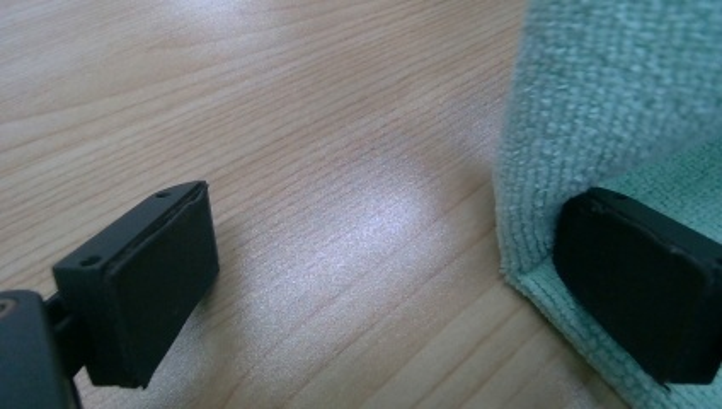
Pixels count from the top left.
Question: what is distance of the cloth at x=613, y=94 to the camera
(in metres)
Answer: around 0.067 metres

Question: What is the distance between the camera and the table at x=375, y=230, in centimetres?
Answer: around 10.2 centimetres

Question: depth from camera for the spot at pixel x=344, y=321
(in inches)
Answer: around 3.6 inches

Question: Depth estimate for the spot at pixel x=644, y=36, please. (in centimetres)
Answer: around 6.2 centimetres

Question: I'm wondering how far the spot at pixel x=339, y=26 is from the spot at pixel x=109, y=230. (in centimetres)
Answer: around 10.4 centimetres

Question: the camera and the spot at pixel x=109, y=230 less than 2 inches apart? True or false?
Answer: false

